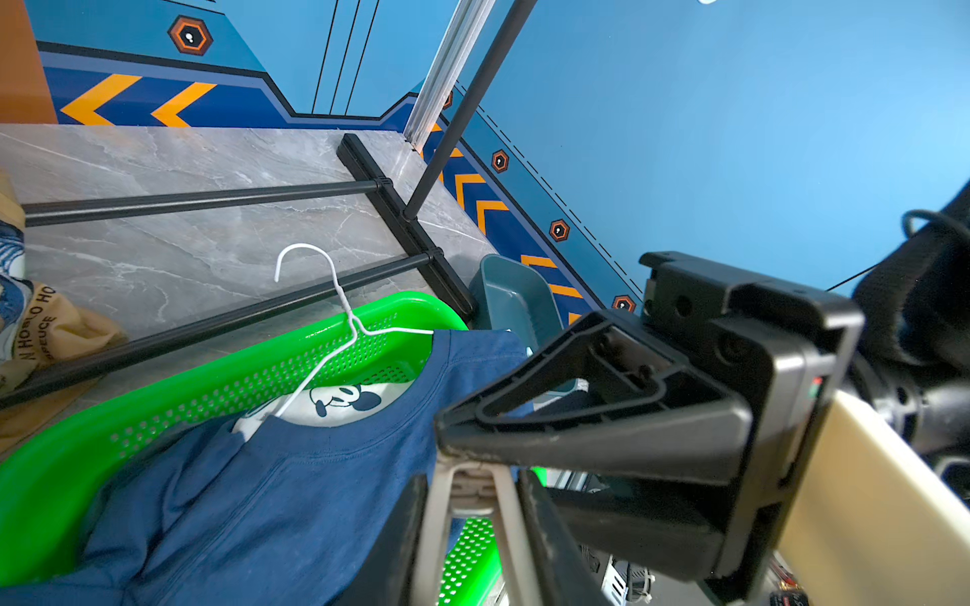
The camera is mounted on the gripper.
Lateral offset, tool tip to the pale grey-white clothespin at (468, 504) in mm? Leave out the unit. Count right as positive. -2
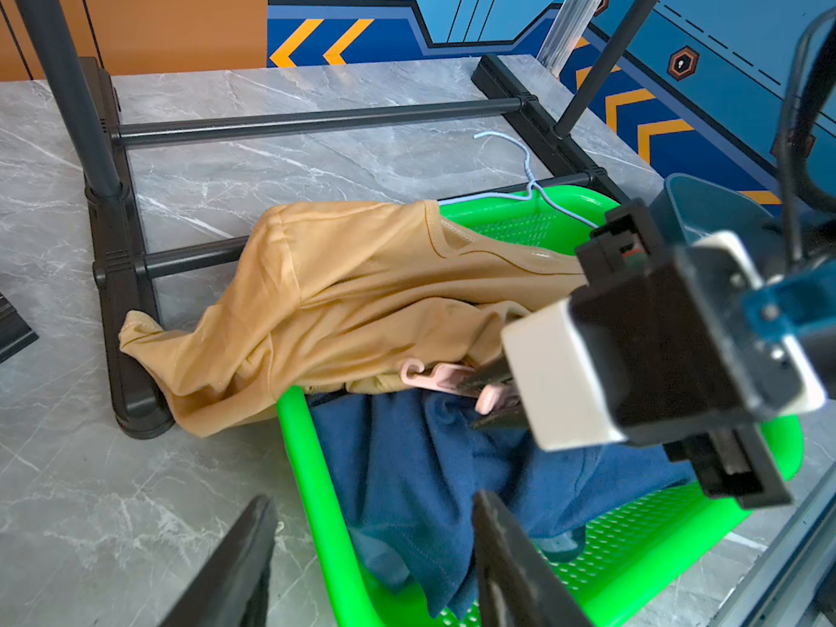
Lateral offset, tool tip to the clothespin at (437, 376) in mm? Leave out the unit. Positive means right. 31
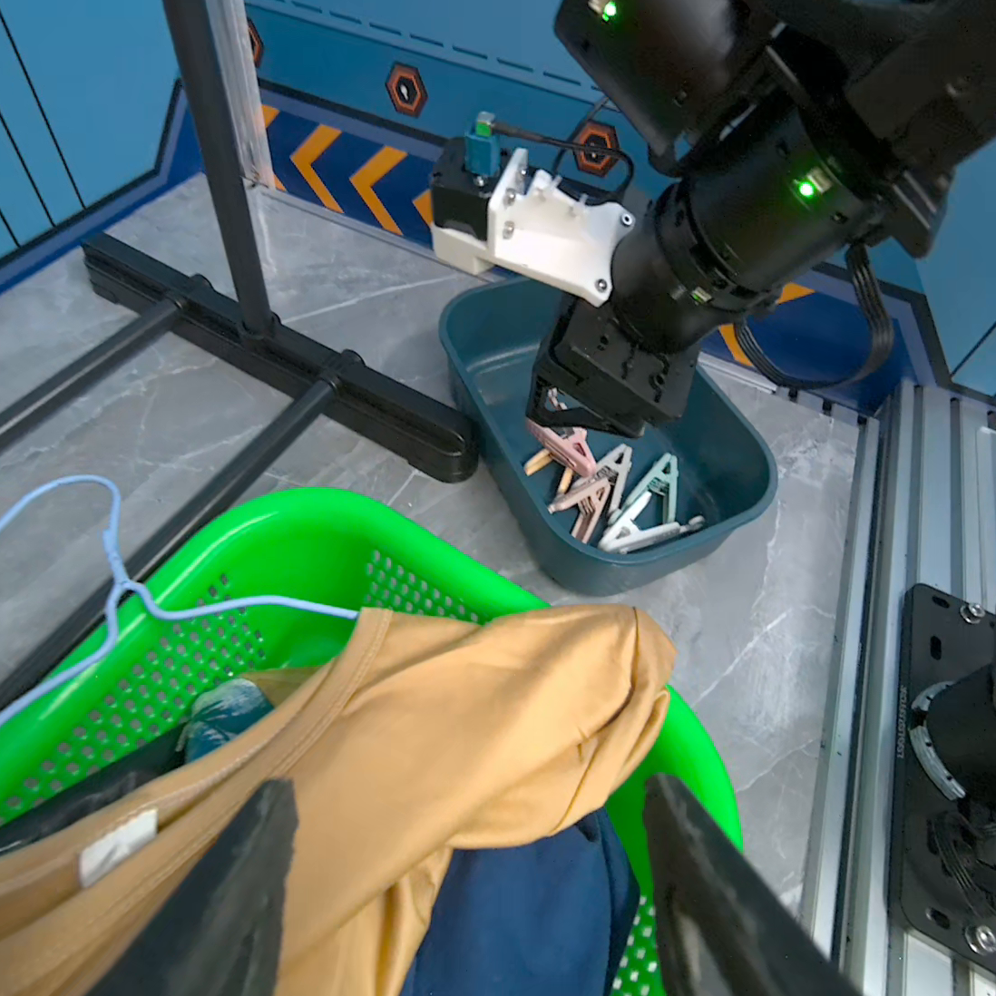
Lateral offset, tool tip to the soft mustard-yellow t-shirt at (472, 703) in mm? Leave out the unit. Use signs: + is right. -1
